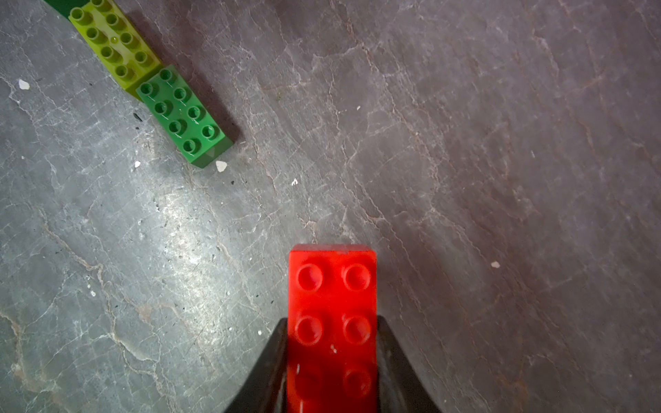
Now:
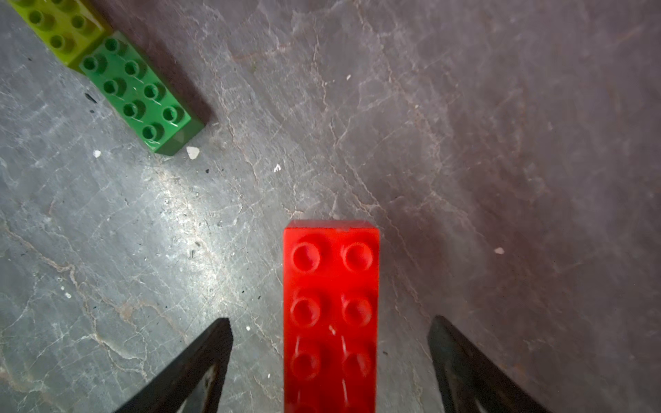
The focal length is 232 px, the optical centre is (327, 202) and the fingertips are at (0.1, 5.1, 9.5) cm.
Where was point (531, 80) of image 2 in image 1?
[513, 115]
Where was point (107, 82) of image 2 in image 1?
[158, 104]
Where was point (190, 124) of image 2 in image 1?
[222, 141]
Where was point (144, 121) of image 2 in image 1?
[184, 137]
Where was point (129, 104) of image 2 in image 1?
[174, 122]
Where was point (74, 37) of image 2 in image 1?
[134, 68]
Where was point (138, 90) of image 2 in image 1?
[183, 111]
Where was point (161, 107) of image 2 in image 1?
[201, 126]
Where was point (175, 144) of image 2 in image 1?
[206, 158]
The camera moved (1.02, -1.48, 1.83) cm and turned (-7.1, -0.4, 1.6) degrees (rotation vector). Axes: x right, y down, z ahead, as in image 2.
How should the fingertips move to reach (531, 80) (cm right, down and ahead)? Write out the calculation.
Match in image 1: (513, 115)
Lens distortion: small
Without the rotation = (513, 115) rotated by (7.1, 0.4, -1.6) degrees = (524, 74)
Disparity in x = 524 - 531 = -7 px, too small to triangulate
Depth by eye ≈ 17.7 cm
Right of the camera ≈ 15.6 cm
Down from the camera ≈ -8.7 cm
From the fingertips = (right, down, depth) - fingertips = (15.6, -8.7, 17.7) - (0.1, 5.1, 9.5) = (15.5, -13.8, 8.2) cm
Between the fingers? no
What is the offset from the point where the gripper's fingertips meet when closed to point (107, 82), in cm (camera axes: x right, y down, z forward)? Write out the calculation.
Match in image 1: (158, 104)
Lens distortion: small
Without the rotation = (158, 104) rotated by (7.1, 0.4, -1.6) degrees = (147, 74)
Disparity in x = 147 - 107 = 40 px
Pixels from centre = 147 - 327 = -180 px
Depth = (focal length · move right - pixels from centre · move ahead) / disparity = (232 · 1.02 - (-180) · 1.83) / 40 = (236.64 - (-329.4)) / 40 = 566.04 / 40 = 14.2 cm
Right of the camera ≈ -13.5 cm
Down from the camera ≈ -6.8 cm
From the fingertips = (right, down, depth) - fingertips = (-13.5, -6.8, 14.2) - (0.1, 5.1, 9.5) = (-13.6, -11.9, 4.7) cm
Between the fingers? no
